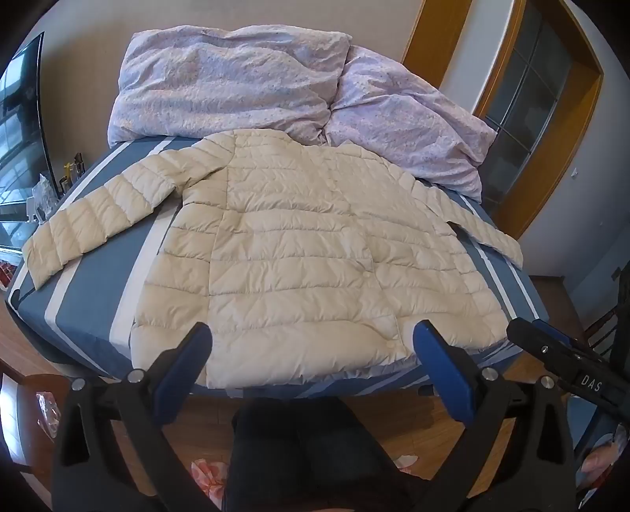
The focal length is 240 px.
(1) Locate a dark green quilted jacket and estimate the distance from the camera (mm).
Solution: I don't see the dark green quilted jacket anywhere in the frame.
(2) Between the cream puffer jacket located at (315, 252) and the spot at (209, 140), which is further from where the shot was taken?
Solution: Ranking the spot at (209, 140) and the cream puffer jacket located at (315, 252) by depth, the farther comes out as the spot at (209, 140).
